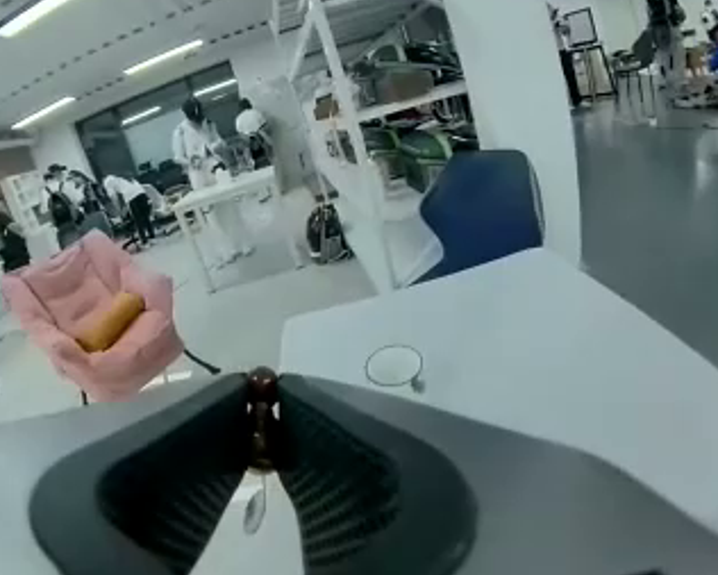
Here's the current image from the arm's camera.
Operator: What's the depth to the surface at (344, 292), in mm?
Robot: 2200mm
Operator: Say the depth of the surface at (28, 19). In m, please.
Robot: 1.222m
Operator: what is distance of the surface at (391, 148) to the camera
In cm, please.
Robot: 171.7cm
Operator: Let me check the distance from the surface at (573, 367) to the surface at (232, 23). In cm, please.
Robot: 561.7cm
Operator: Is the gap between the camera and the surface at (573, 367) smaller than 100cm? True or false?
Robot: true
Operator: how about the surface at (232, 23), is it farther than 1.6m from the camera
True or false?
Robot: true
